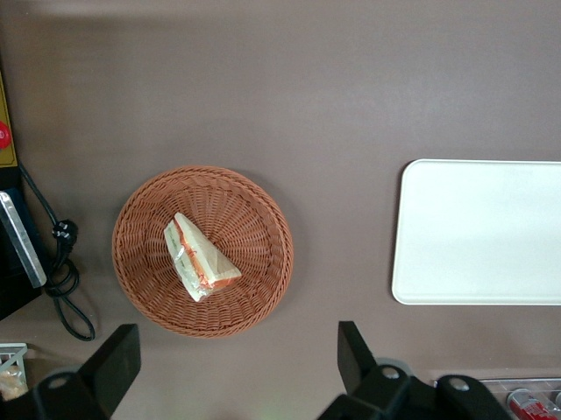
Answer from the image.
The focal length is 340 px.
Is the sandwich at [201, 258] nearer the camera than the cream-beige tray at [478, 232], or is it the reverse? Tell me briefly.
It looks like the sandwich is nearer.
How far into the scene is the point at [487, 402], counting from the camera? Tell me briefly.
9.1 cm.
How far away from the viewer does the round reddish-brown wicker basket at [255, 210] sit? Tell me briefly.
Estimated at 57.4 cm.
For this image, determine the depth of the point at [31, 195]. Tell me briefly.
The camera is 57.9 cm from the point at [31, 195].
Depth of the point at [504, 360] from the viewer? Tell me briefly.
The depth is 65.9 cm.
